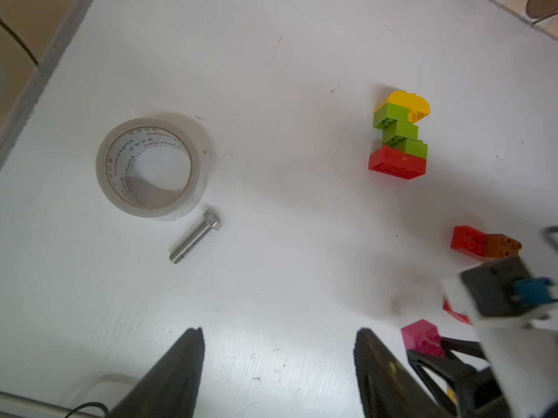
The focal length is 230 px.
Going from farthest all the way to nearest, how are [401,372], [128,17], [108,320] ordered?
[128,17] → [108,320] → [401,372]

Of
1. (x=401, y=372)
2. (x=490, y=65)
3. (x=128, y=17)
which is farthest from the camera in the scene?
(x=490, y=65)

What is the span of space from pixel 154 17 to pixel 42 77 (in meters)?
0.14

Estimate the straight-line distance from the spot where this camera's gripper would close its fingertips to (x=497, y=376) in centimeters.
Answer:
17.8

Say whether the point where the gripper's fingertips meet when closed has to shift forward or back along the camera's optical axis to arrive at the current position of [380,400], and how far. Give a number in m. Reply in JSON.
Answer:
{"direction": "back", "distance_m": 0.020}

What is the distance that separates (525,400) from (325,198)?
0.742 feet

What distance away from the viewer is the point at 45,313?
240mm

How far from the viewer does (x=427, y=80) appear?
35.9 centimetres

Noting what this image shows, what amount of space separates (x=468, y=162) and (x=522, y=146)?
112 mm

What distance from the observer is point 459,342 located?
0.821 ft

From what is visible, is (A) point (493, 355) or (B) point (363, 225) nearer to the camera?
(A) point (493, 355)

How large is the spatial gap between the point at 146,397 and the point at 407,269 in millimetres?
331

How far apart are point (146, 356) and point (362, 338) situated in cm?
26.1

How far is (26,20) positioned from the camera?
0.27 metres

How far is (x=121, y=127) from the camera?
22.9cm

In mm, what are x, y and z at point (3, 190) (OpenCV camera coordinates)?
(-290, -18, 245)

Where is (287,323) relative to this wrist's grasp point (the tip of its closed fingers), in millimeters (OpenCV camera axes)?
(10, 79, 185)

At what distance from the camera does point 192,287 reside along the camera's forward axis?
267 millimetres

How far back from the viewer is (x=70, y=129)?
26.3cm

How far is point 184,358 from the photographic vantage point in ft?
0.26

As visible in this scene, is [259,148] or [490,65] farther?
[490,65]

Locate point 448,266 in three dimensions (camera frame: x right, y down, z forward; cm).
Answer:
(23.8, 7.6, 32.8)

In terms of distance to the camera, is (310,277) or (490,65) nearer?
(310,277)

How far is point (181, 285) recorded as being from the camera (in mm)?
265

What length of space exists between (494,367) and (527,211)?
32.5cm

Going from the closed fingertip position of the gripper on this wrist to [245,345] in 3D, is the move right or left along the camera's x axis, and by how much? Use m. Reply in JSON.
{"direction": "left", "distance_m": 0.039}

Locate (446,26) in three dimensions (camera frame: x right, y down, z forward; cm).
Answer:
(27.4, -27.9, 37.9)
